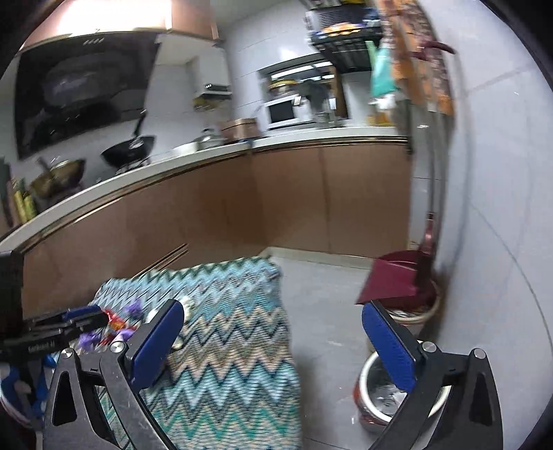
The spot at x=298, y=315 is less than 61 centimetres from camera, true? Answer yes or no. No
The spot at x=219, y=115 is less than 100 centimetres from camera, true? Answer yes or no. No
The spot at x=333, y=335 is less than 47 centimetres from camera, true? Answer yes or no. No
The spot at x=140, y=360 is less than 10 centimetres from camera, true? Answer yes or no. Yes
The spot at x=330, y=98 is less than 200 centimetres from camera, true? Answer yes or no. Yes
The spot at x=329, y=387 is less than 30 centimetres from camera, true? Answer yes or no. No
